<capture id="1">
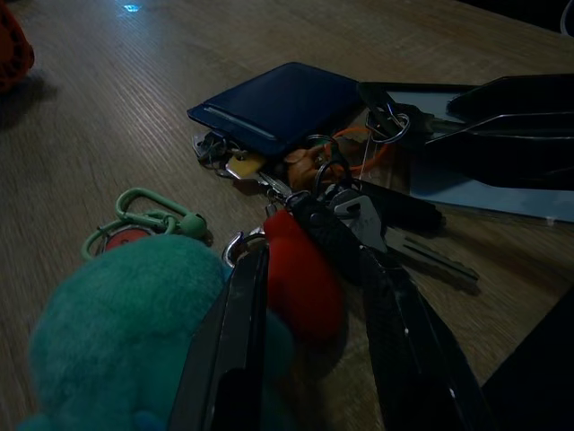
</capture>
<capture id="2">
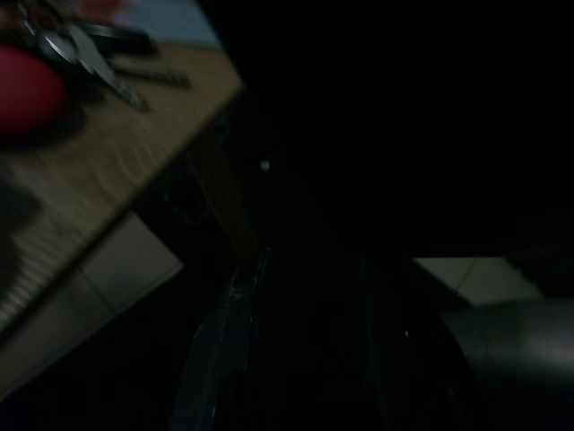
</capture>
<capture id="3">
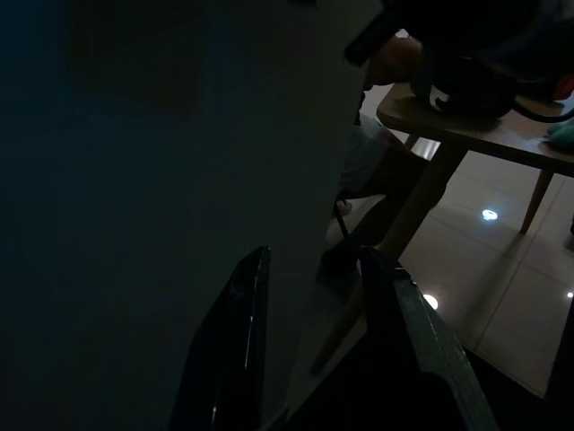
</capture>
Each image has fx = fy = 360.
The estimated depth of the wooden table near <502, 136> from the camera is 0.55 m.
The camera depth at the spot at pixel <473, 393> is 0.07 m.
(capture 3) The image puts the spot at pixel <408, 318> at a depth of 0.08 m.
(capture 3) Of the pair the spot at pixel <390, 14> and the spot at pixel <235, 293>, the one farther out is the spot at pixel <390, 14>.
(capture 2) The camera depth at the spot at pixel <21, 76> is 0.16 m.
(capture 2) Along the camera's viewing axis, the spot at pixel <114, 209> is 0.15 m out.
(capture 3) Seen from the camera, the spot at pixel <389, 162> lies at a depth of 0.96 m.
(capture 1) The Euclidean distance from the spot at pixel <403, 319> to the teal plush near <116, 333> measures 0.08 m.
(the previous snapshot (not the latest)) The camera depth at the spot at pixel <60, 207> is 0.15 m.
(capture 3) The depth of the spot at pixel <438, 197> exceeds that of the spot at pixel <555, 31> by 0.51 m.
